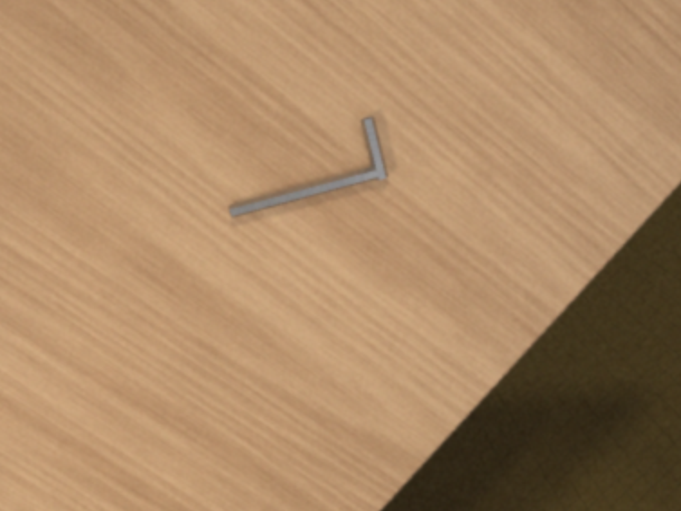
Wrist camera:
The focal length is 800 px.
Find the distance between point column 560, row 419 and the hex key at column 324, row 185.
approx. 71.8 cm
Now find how far point column 660, row 172 is from point column 593, row 396.
approx. 63.2 cm
how much farther is point column 560, row 419 compared to point column 660, row 172
approx. 60.1 cm
The hex key at column 324, row 185 closer than 20 cm to the lens?
nope
Estimate the distance between the camera and point column 495, row 349.
approx. 41.6 cm
Checking: how far is point column 257, row 181 from my camera right now?
approx. 38.3 cm
